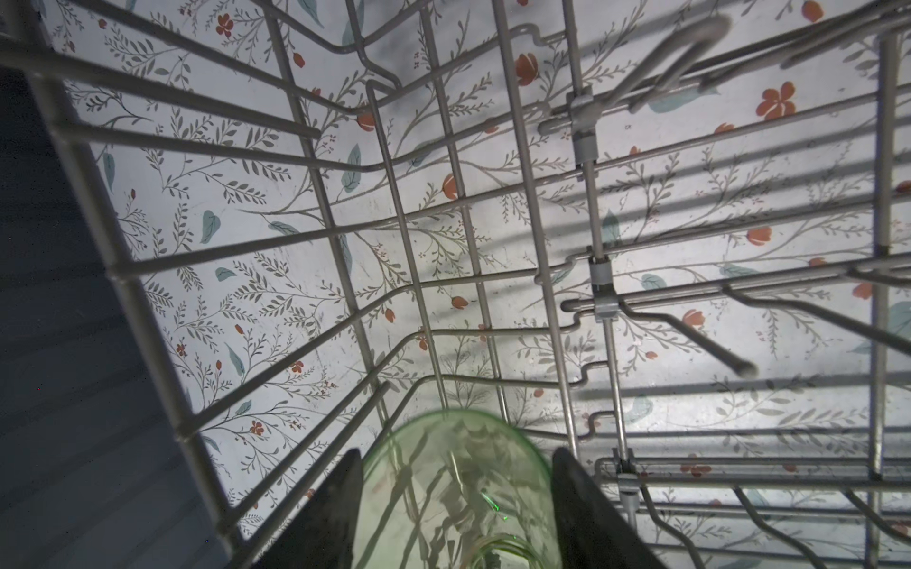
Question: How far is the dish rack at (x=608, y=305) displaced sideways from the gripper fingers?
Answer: Right by 7.6 cm.

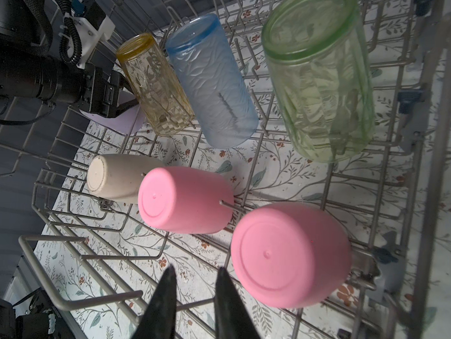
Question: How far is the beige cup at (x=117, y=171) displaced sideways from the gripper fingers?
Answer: Left by 10.7 cm.

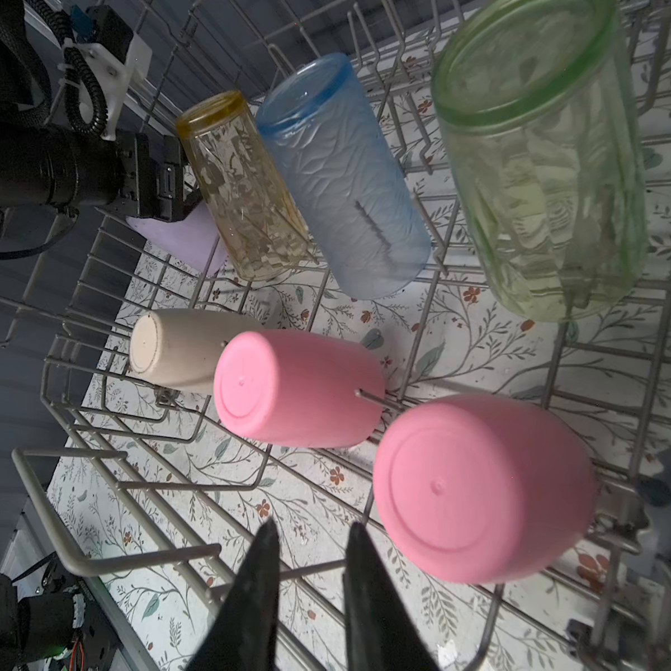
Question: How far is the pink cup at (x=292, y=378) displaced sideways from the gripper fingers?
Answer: Left by 1.4 cm.

